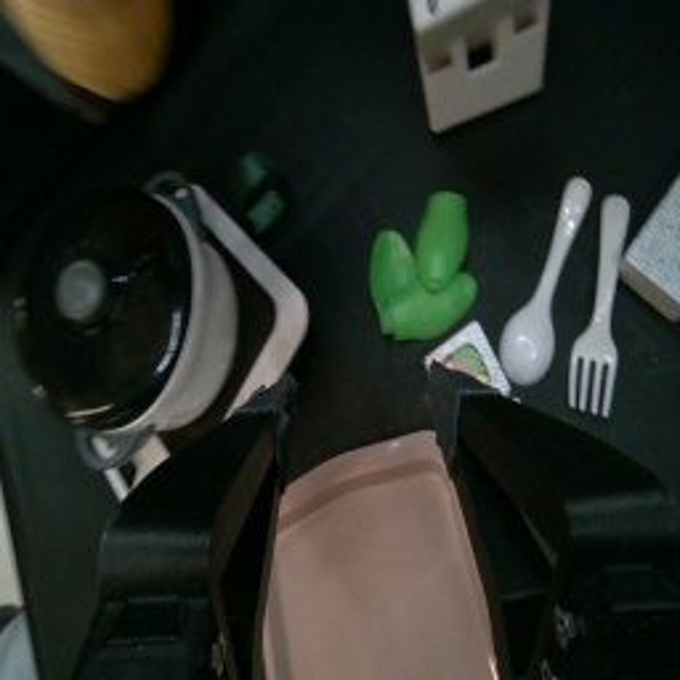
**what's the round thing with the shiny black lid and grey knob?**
a toy cooking pot

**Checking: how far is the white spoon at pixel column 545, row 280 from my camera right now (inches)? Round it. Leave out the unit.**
9

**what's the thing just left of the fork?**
a white spoon

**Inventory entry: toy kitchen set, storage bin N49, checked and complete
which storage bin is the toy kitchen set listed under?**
It's listed under storage bin N49.

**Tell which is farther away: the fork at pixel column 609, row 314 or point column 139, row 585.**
fork at pixel column 609, row 314

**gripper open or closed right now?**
It's open, with the jaws apart.

